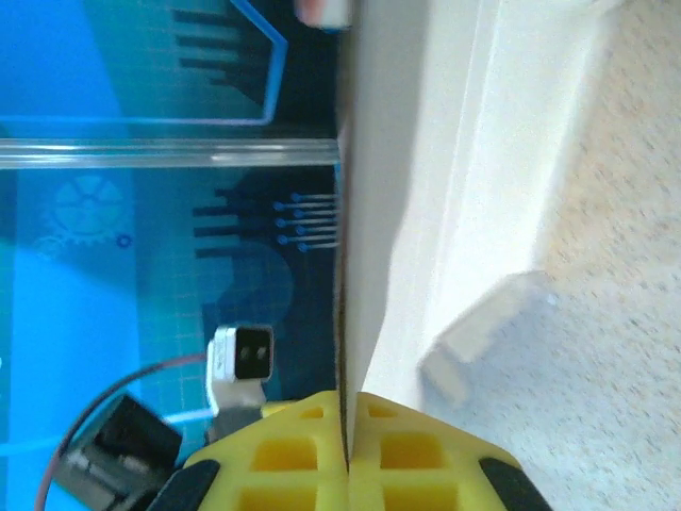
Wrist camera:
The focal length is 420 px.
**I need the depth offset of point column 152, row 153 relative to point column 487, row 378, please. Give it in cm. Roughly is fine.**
Roughly 37 centimeters farther from the camera.

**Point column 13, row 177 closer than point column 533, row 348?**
No

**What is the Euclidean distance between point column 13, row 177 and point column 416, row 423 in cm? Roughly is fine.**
Looks like 92 centimeters.

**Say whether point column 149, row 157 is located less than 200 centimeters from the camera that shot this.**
Yes

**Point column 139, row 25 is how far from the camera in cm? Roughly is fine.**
55 centimeters, roughly.

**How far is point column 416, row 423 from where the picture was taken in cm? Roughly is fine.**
It's roughly 7 centimeters from the lens.

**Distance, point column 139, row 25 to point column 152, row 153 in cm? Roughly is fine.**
roughly 29 centimeters

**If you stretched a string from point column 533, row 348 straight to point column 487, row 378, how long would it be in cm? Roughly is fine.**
Just about 8 centimeters.

